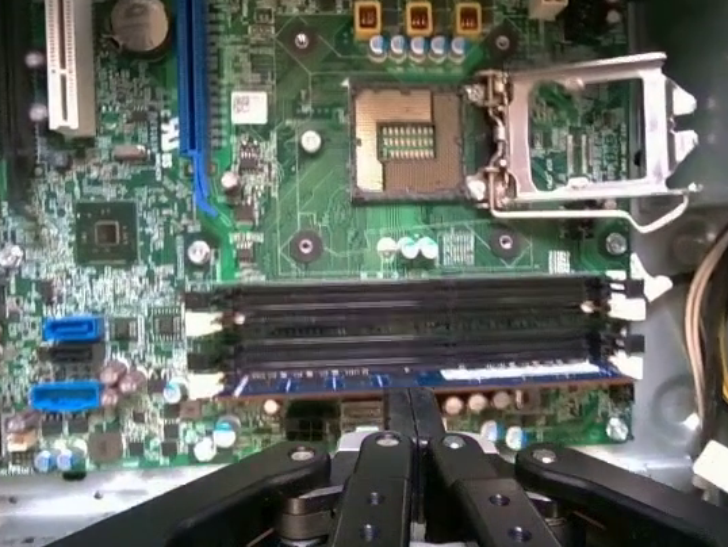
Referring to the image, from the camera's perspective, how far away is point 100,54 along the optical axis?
0.19m

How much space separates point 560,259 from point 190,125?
0.14 m

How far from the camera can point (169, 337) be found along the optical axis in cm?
19.7

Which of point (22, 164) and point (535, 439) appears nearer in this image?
point (22, 164)

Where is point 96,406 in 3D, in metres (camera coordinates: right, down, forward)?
(-0.097, 0.049, 0.196)

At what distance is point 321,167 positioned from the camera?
196 mm

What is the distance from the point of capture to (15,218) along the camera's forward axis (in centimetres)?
19.1

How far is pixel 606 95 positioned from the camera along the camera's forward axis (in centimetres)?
20.0

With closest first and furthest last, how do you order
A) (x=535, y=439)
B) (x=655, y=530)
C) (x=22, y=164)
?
(x=655, y=530), (x=22, y=164), (x=535, y=439)

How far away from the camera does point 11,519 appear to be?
20.2 cm

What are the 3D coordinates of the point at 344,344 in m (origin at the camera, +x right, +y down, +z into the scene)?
(-0.007, 0.026, 0.195)

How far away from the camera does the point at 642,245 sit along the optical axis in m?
0.21

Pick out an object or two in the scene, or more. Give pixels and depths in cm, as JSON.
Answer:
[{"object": "ram", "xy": [424, 377], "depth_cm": 18.7}, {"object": "green motherboard", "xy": [141, 232], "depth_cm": 19.4}, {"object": "square metal processor socket", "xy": [406, 138], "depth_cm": 19.6}, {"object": "white latches", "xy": [205, 386], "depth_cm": 18.0}]

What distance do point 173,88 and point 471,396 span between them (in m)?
0.15

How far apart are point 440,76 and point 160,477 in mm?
185

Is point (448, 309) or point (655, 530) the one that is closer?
point (655, 530)

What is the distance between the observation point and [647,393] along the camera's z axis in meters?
0.22

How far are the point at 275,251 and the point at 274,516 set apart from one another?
108 mm
